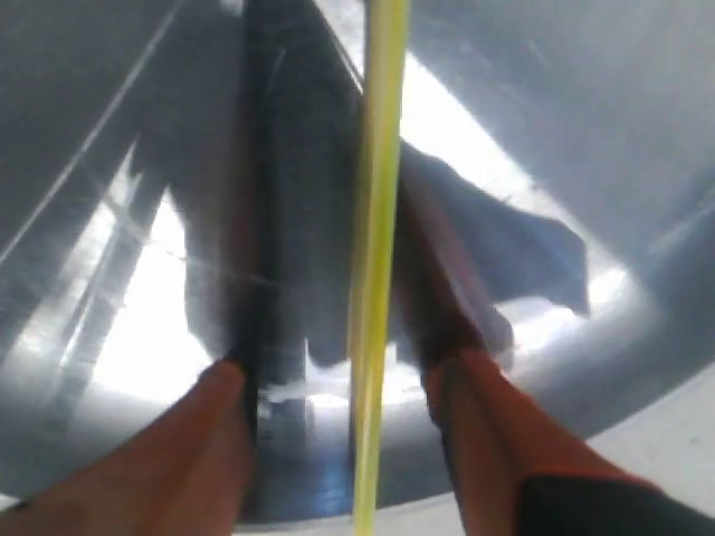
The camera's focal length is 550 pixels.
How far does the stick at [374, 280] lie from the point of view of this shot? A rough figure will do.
11 cm from the camera.
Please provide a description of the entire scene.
A reflective metallic surface with a curved rim, resembling a bowl or pan, occupies most of the view and displays bright highlights and dark reflections. A slender yellow-green strip extends vertically through the middle, between two blurred reddish-orange gripper fingers that enter from the bottom. A pale surface is visible beyond the rim at the lower right.
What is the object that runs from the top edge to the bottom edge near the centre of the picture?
It is a long, thin, yellow-green strip resembling a stick.
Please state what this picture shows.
The picture shows a close, somewhat blurred view of a shiny, silver-coloured, bowl-like surface with a narrow yellow-green strip in front of it and reddish gripper fingers at the lower edge.
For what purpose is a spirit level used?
A spirit level is used to determine whether a surface is horizontal or vertical.
